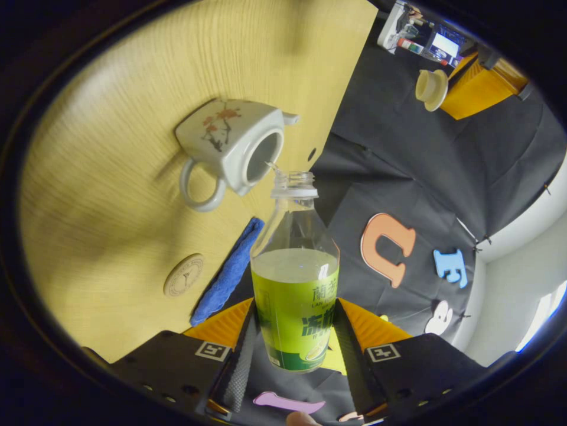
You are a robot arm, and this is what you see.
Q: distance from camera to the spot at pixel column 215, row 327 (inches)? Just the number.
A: 3.5
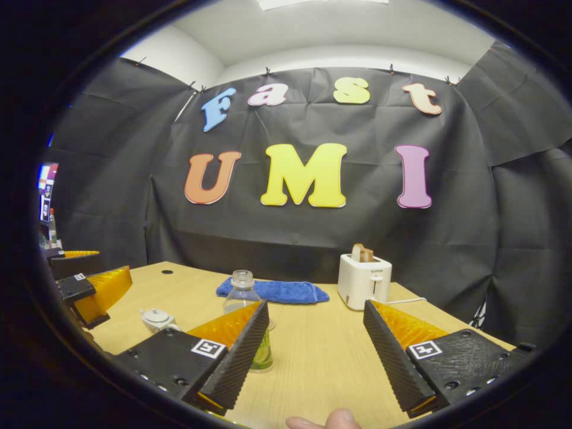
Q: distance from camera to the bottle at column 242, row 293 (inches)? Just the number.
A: 8.9
